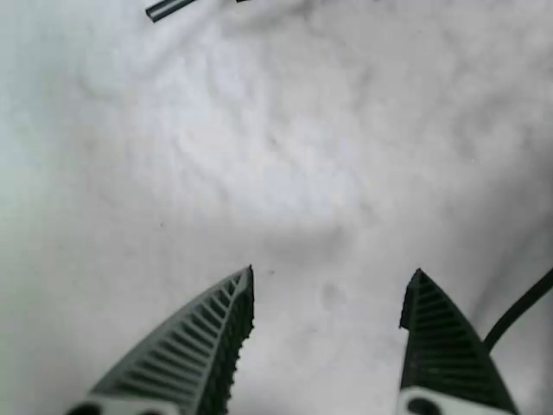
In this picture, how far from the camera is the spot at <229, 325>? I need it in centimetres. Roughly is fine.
10 cm

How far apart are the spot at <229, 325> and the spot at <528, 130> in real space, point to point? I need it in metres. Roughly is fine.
0.12 m

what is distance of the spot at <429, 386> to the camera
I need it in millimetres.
82 mm

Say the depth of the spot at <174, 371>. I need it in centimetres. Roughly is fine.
8 cm

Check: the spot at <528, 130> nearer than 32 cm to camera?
yes

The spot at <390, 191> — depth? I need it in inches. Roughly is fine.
6 in

